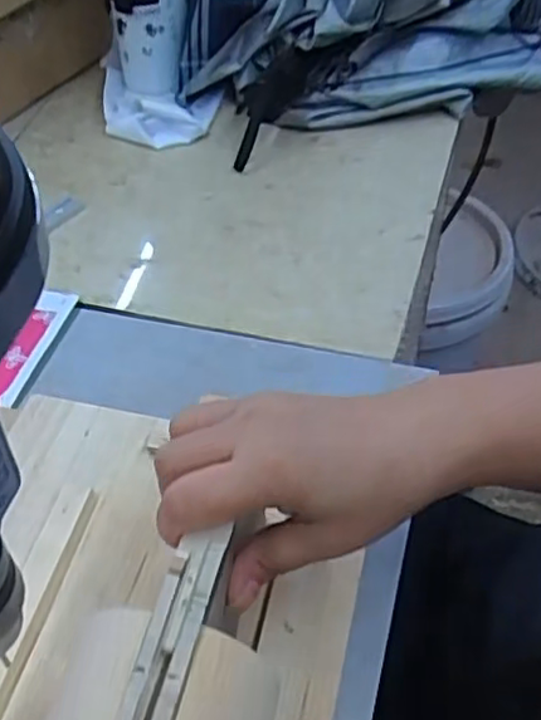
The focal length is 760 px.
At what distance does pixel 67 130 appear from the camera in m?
0.720

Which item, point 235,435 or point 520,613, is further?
point 520,613

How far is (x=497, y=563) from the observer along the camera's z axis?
1.576 ft

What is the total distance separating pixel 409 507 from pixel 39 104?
615mm

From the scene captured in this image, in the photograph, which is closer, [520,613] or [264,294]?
[520,613]

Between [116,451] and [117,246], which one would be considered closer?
[116,451]

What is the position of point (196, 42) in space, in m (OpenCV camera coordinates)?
(-0.067, -0.282, 0.689)

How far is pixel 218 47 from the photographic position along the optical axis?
0.691 meters

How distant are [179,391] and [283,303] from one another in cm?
10.5

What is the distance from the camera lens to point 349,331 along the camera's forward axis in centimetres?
53.1

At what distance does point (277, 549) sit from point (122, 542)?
0.363ft

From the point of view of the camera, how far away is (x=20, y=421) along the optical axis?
0.436 m

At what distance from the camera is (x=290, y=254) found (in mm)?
593

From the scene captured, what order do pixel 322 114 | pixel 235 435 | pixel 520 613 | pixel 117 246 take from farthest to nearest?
pixel 322 114 → pixel 117 246 → pixel 520 613 → pixel 235 435

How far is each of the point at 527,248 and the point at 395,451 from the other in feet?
4.831

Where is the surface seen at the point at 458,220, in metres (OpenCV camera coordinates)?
(0.250, -0.186, 1.075)

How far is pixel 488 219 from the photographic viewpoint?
1.118 metres

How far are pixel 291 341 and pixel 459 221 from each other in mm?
626

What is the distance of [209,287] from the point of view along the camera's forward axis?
55.4cm

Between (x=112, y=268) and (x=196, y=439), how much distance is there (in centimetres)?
30.5

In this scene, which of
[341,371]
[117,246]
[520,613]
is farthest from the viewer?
[117,246]

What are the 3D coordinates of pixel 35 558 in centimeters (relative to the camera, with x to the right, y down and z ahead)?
(-11.8, 10.0, 36.8)

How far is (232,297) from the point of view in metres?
0.548
